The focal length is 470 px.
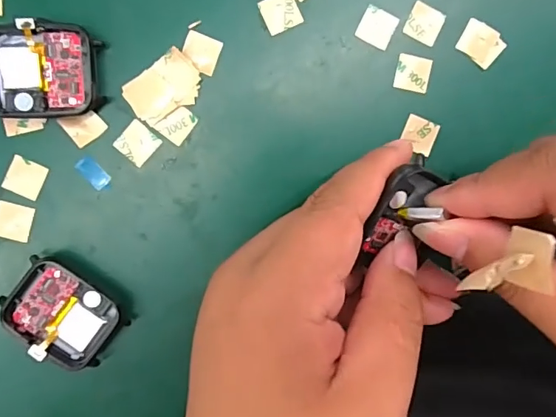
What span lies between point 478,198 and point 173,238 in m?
0.128

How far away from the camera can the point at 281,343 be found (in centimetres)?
14.3

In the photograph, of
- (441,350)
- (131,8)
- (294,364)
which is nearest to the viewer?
(294,364)

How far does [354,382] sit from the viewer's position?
148 millimetres

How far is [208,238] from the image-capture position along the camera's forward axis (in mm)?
212

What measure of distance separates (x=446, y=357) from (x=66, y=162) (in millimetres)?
198

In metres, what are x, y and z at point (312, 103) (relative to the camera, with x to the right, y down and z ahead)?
(0.016, -0.047, 0.209)

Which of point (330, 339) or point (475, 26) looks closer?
point (330, 339)

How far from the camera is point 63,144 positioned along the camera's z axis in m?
0.205

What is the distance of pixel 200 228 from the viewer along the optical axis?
212 mm

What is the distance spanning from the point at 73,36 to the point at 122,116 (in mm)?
37

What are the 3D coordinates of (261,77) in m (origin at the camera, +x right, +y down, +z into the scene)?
(-0.007, -0.058, 0.205)

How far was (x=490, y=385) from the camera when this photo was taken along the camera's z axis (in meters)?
0.218

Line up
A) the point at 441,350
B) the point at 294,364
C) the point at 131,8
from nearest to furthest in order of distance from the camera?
the point at 294,364 < the point at 131,8 < the point at 441,350

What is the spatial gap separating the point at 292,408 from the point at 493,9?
184 mm

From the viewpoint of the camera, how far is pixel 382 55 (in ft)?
0.675

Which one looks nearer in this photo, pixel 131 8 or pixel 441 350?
pixel 131 8

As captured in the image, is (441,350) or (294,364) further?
(441,350)

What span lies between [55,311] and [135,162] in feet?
0.235

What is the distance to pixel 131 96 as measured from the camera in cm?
20.2

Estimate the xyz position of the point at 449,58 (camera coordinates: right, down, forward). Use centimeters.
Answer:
(7.7, -6.7, 20.6)

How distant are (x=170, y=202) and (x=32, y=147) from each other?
6.4 cm

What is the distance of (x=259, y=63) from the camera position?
0.670ft
